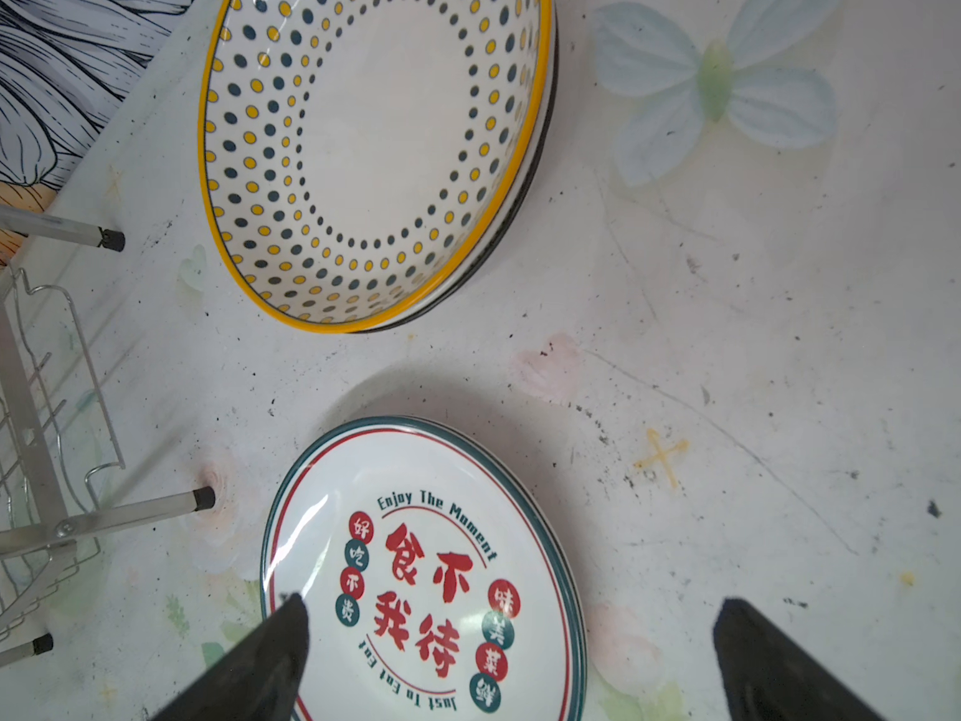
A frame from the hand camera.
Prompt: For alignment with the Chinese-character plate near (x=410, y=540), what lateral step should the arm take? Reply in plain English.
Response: The lateral move that lines the hand up with the Chinese-character plate near (x=410, y=540) is 0.055 metres to the left.

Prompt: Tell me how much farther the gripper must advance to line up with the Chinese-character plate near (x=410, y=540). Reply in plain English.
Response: In the gripper's forward direction, the gap from the tips to the Chinese-character plate near (x=410, y=540) measures 0.113 metres.

